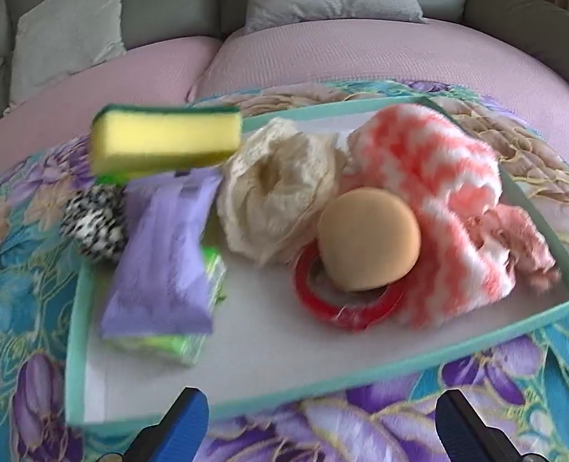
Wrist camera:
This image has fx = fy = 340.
farther from lens, the shallow teal tray at (x=303, y=361) or the black-and-white scrunchie at (x=96, y=229)	The black-and-white scrunchie.
farther from viewpoint the point at (x=150, y=455) vs the purple packet at (x=163, y=268)	The purple packet at (x=163, y=268).
true distance the purple packet at (x=163, y=268) to the tan round puff at (x=369, y=241)	9.9cm.
depth to the cream scrunchie at (x=277, y=196)	18.9cm.
the tan round puff at (x=369, y=241) depth value	15.5cm.
line length the pink-and-white fuzzy cloth at (x=435, y=196) to the yellow-and-green sponge at (x=166, y=143)	15.1cm.
